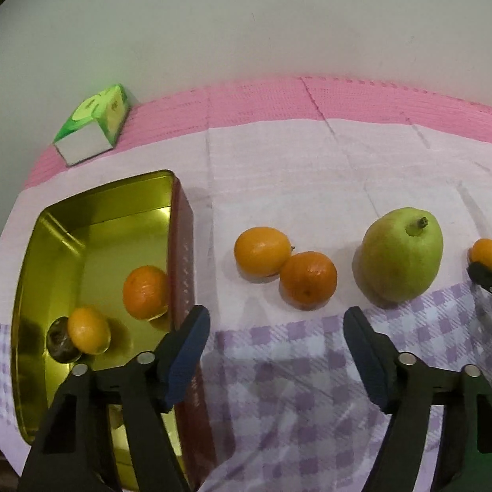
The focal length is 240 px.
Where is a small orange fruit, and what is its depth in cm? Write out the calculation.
Pixel: (308, 274)
Edge pixels: (288, 298), (329, 258)
Apparent size = √((329 − 288)² + (298 − 258)²) = 57 px
Physical size ≈ 3.8 cm
Distance from the camera = focal length × physical size / apparent size = 240 × 3.8 / 57 = 16.0 cm
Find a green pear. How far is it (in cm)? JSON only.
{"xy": [401, 247], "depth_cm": 13.3}
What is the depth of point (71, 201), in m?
0.17
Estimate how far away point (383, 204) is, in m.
0.22
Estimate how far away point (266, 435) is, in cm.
12.6
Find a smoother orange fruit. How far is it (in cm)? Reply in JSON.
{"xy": [146, 283], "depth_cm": 14.4}
